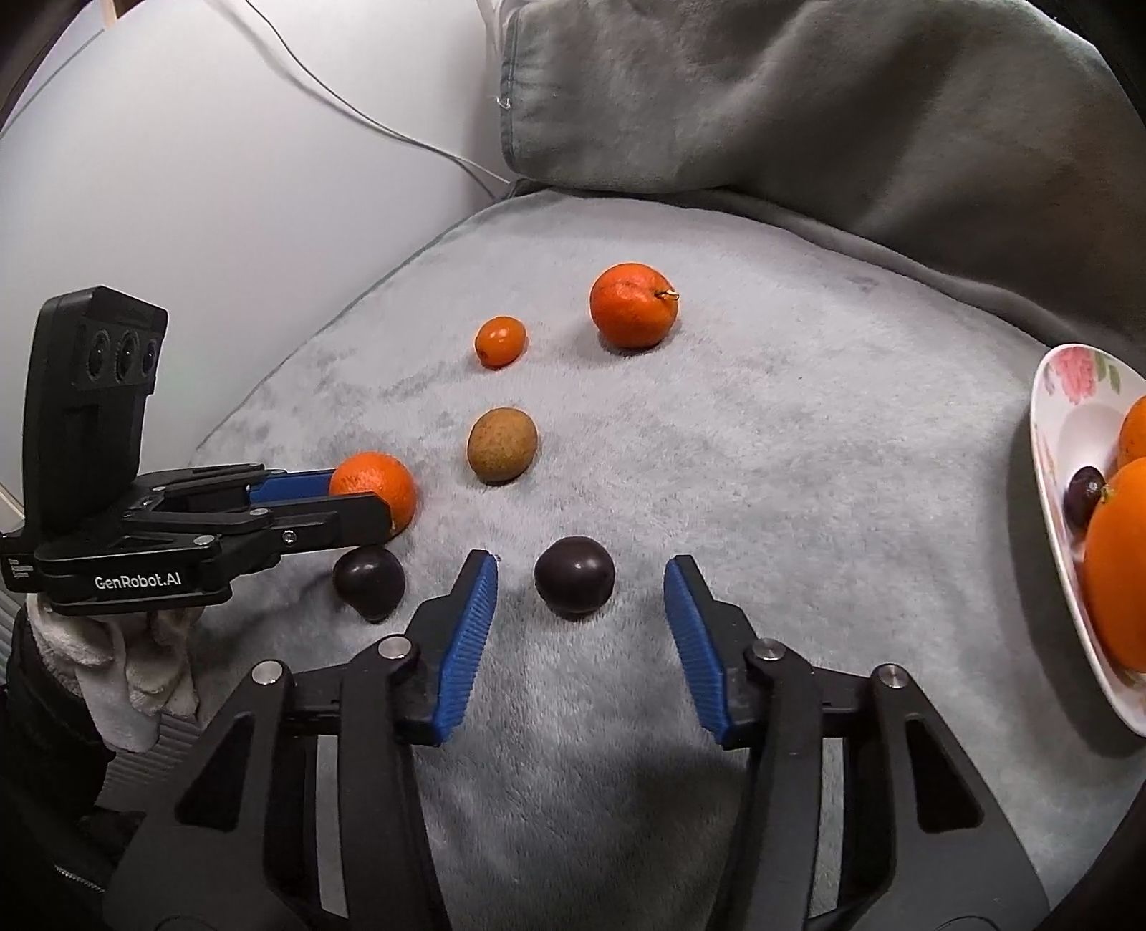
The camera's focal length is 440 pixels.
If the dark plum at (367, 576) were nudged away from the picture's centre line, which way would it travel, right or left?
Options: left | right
left
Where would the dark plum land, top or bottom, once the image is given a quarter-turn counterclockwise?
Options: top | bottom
bottom
